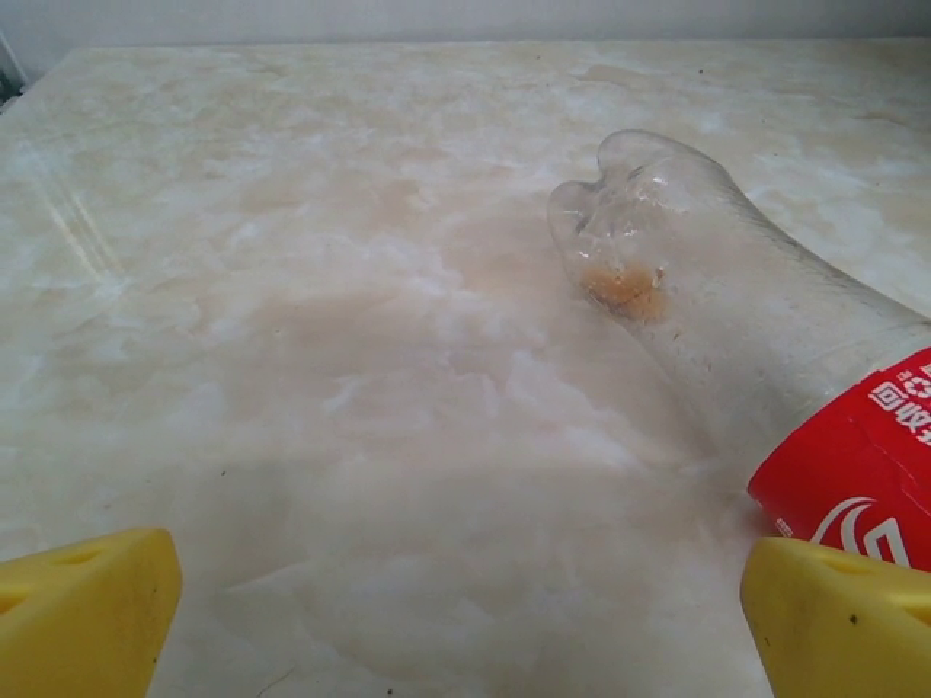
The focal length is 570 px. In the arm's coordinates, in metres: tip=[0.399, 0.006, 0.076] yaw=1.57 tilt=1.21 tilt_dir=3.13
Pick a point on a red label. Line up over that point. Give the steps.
Red label: at (845, 486)
Where the gripper would land: (454, 670)
Gap right in the image ≈ 0.085 m
Gap up in the image ≈ 0.024 m
Image right, in the arm's axes = (cos(yaw), sin(yaw)) = (cos(1.57), sin(1.57)) = (0.001, 1.000)
Image up, in the arm's axes = (-sin(yaw), cos(yaw)) = (-1.000, 0.001)
Move = gap right × image right + gap up × image up = 0.085 × (0.001, 1.000) + 0.024 × (-1.000, 0.001) = (-0.024, 0.085) m
Target = tip + move = (0.399, 0.006) + (-0.024, 0.085) = (0.375, 0.091) m
Length of the move = √((-0.024)² + 0.085²) = 0.088 m
Lined up before moving (within 0.02 m)? 0.088 ≥ 0.02, so no
